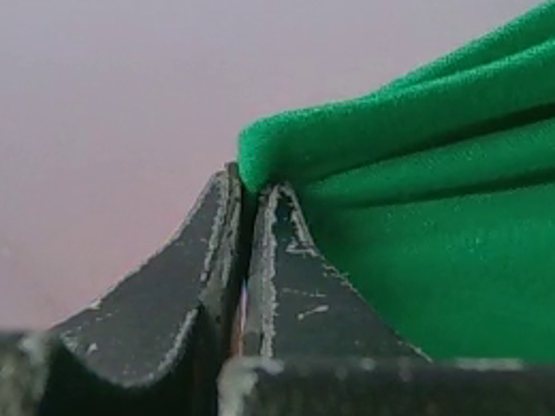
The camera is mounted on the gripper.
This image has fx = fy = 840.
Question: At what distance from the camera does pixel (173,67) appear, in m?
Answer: 0.475 m

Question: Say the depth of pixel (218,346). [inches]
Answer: 3.3 in

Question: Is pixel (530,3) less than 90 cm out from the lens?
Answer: yes

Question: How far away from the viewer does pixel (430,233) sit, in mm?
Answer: 162 mm

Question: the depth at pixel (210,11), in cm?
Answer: 45.0 cm

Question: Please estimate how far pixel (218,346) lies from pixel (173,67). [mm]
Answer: 405 mm

